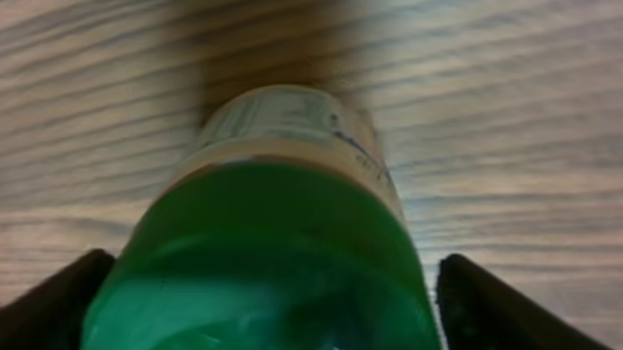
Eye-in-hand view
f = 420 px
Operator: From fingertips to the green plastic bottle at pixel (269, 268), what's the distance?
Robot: Measured at the fingertips, my distance to the green plastic bottle at pixel (269, 268) is 38 mm.
